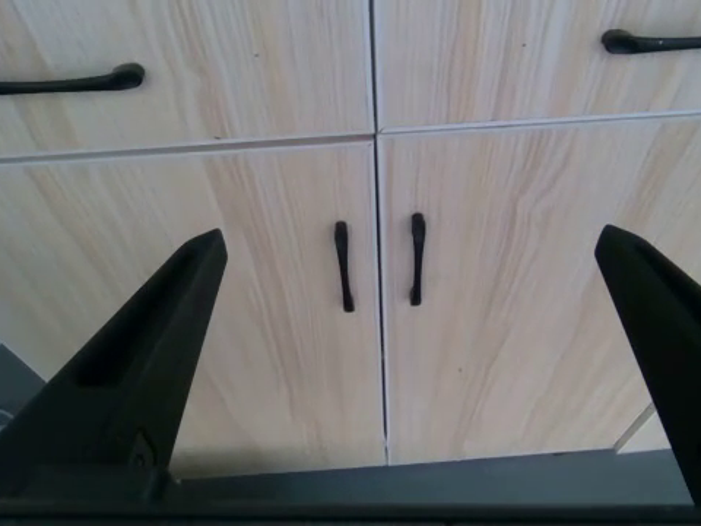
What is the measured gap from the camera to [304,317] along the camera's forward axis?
60.4 centimetres

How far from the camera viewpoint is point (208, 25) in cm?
32.1

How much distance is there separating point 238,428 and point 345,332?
14.87 inches

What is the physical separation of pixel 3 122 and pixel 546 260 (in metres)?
0.526

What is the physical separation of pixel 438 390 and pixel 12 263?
61.1cm

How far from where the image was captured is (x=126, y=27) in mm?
319

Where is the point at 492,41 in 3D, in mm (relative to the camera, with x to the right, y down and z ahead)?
(105, -162, 343)

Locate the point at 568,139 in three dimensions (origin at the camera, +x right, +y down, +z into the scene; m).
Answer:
(0.194, -0.110, 0.412)

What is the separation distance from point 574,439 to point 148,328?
1141 millimetres

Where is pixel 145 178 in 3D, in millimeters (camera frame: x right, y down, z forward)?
(-175, -72, 419)

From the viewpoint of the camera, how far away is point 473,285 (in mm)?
567

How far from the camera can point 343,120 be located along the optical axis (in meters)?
0.383

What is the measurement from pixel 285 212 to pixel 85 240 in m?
0.197

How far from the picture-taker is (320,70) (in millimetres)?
350

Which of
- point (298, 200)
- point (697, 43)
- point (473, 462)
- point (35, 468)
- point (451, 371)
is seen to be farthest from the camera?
point (473, 462)

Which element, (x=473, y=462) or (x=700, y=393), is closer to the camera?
(x=700, y=393)

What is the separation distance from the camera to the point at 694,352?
0.266 feet

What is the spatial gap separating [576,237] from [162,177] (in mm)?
423

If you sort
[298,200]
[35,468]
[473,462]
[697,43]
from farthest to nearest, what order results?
[473,462] > [298,200] > [697,43] > [35,468]

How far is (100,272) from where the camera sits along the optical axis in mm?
518

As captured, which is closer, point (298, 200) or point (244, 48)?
point (244, 48)

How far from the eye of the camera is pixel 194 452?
0.953 m

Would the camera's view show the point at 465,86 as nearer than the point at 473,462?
Yes
